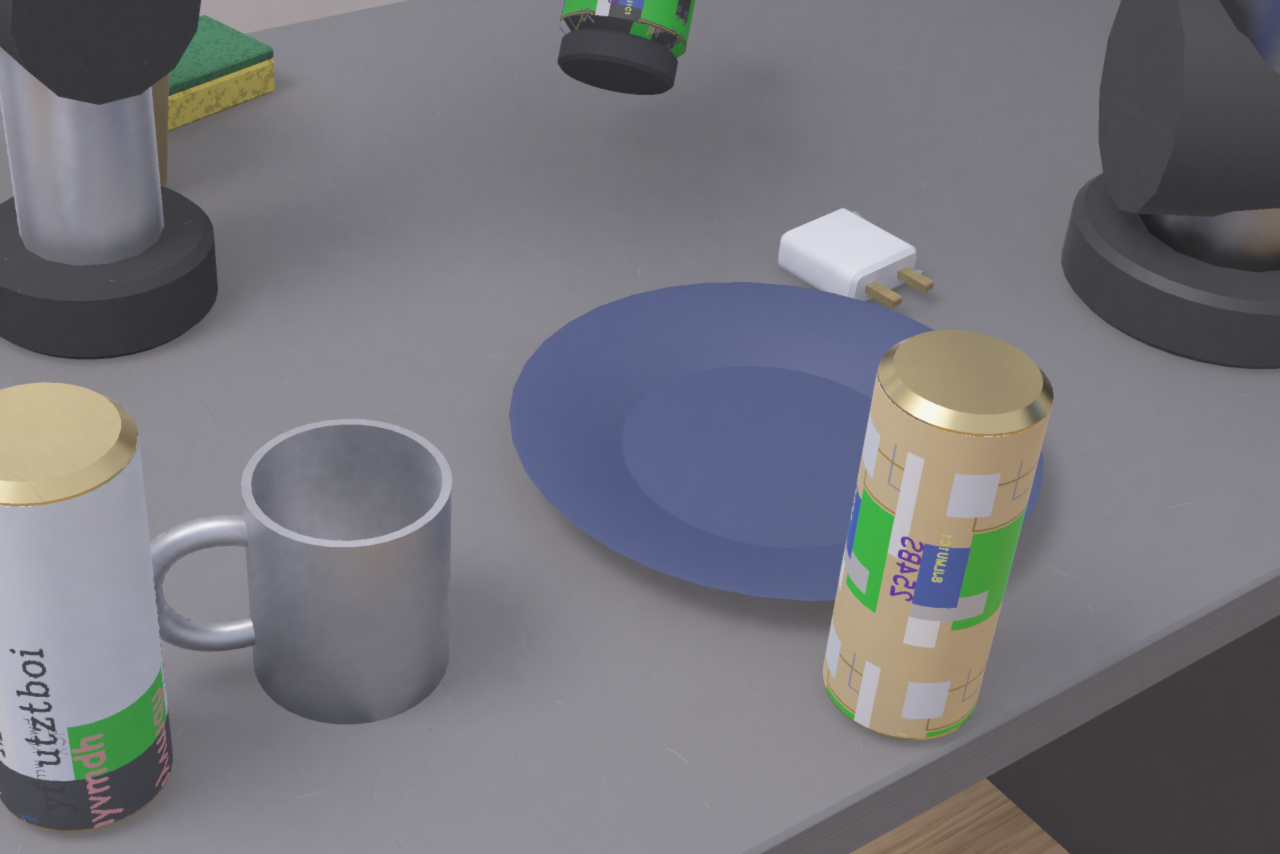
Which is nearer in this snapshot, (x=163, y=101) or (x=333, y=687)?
(x=333, y=687)

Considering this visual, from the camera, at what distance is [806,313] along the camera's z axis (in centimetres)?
79.2

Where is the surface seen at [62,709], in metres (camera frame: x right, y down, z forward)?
(-0.163, 0.080, 0.515)

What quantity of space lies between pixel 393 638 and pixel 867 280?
0.329 m

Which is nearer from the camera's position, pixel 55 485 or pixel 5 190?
pixel 55 485

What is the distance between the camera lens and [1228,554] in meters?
0.701

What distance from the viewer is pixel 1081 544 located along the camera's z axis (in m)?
0.699

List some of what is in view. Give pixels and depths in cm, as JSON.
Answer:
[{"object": "can", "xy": [933, 530], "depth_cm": 55.0}]

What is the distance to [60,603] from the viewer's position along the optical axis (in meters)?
0.493

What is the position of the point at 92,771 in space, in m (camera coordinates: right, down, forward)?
(-0.160, 0.101, 0.532)

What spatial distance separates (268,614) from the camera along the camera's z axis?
57.8 cm

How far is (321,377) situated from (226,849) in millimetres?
250

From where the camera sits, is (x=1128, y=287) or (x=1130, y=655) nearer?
(x=1130, y=655)

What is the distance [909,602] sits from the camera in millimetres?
569

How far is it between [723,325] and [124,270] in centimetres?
25.0

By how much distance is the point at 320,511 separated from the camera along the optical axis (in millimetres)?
618

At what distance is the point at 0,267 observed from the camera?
736mm

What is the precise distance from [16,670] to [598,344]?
0.316m
